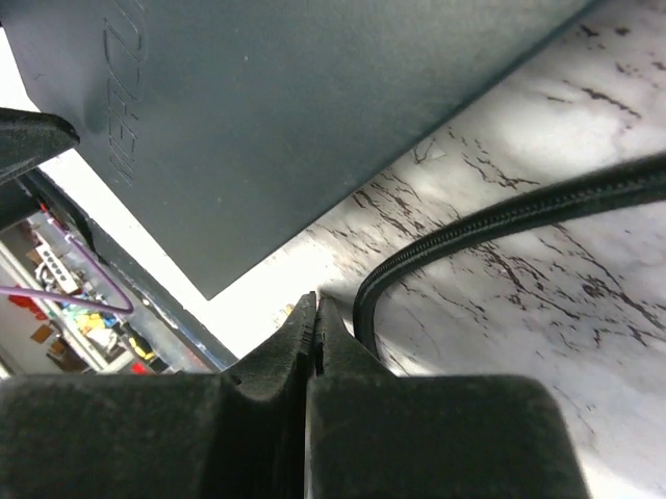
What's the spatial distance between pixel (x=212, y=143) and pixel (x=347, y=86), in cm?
3.8 cm

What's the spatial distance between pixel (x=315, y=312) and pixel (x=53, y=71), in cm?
10.1 cm

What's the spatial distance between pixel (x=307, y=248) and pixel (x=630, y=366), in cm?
9.0 cm

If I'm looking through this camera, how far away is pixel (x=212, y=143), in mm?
77 mm

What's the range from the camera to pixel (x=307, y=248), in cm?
13.5 cm

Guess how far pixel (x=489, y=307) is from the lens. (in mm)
95 mm

